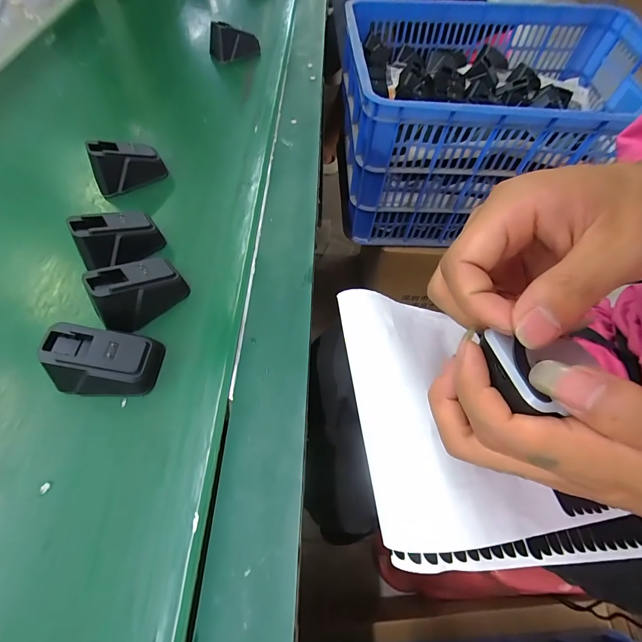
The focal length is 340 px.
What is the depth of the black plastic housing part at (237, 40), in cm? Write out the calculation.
Opposite edges: (209, 42), (259, 42)
True size ≈ 7.2 cm
Size in pixels = 259 − 209 = 50 px
Distance = focal length × true size / size in pixels = 340 × 7.2 / 50 = 49.0 cm
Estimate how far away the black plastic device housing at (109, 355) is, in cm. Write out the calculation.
Opposite edges: (38, 352), (158, 374)
True size ≈ 8.5 cm
Size in pixels = √((158 − 38)² + (374 − 352)²) = 122 px
Distance = focal length × true size / size in pixels = 340 × 8.5 / 122 = 23.7 cm
